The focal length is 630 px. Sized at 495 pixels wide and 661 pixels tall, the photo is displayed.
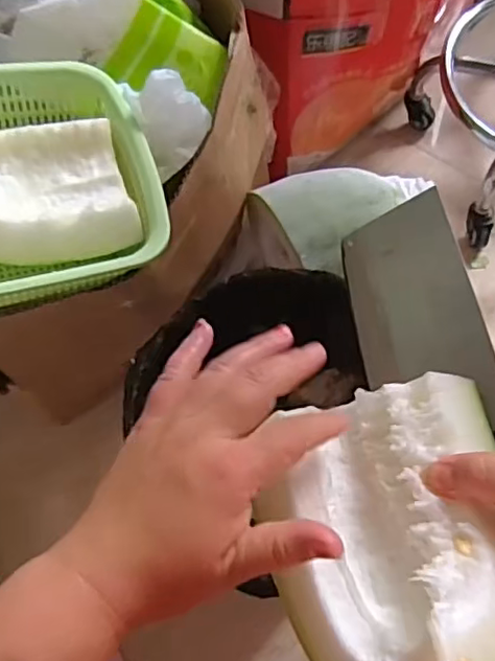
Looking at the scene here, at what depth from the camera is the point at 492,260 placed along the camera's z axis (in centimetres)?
83.8

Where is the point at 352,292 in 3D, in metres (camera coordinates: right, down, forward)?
(0.077, -0.027, 0.453)

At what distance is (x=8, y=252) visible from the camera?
0.522 m

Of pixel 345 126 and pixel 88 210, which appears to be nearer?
pixel 88 210

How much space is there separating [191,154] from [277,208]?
0.126 m

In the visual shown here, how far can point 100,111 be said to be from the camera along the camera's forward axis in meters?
0.604

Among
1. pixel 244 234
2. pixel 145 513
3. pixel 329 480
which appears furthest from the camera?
pixel 244 234

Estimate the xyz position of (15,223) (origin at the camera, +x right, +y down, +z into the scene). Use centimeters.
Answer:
(-18.0, -8.3, 52.0)

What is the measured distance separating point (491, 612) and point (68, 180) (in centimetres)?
47.8

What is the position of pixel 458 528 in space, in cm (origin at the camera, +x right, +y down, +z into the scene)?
(10.4, 9.7, 29.8)

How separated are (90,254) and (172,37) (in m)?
0.238

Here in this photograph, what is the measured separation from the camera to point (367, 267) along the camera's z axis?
45.3 centimetres

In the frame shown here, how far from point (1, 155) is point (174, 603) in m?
0.428

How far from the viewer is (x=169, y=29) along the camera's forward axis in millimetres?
625

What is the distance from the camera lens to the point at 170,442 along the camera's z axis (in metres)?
0.311

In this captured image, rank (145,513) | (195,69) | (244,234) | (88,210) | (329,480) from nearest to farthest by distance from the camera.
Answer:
(145,513)
(329,480)
(88,210)
(195,69)
(244,234)

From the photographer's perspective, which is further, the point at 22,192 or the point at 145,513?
the point at 22,192

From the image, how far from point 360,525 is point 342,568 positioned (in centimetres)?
2.8

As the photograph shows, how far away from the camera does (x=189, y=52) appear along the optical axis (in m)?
0.637

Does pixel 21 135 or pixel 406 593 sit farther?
pixel 21 135

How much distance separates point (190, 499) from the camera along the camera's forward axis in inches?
11.33

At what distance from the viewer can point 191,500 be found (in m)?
0.288
